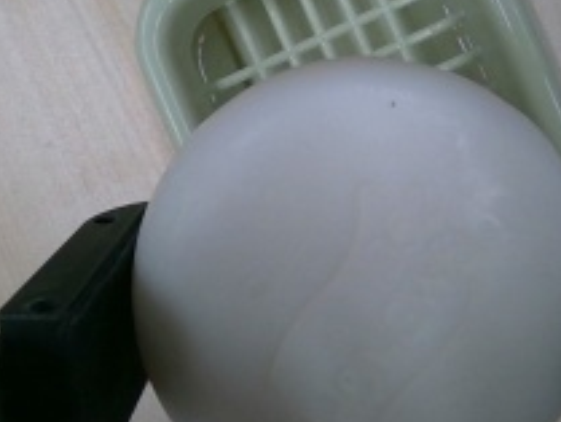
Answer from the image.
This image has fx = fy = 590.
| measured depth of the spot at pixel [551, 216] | 2.9 inches |
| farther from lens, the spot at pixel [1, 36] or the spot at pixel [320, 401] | the spot at pixel [1, 36] |
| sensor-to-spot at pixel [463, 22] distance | 5.3 inches |
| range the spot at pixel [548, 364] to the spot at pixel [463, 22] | 3.5 inches |
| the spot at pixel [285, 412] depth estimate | 2.9 inches |
